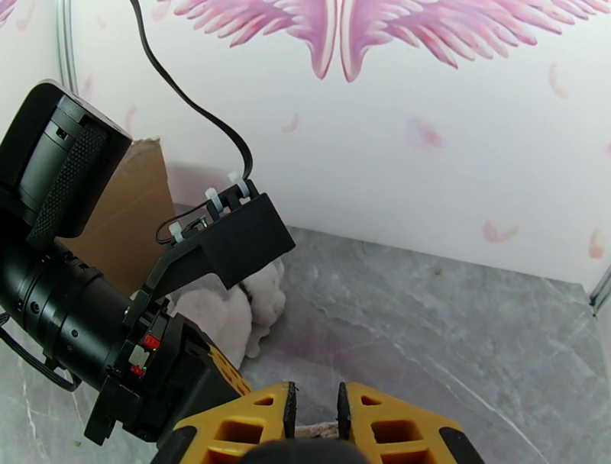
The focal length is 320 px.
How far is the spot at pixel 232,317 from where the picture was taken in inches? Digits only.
12.7
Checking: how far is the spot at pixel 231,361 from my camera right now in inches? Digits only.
13.0
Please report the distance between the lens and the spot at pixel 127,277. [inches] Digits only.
13.7
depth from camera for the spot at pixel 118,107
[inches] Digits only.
20.4
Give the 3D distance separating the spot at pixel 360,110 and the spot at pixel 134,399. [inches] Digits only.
16.7
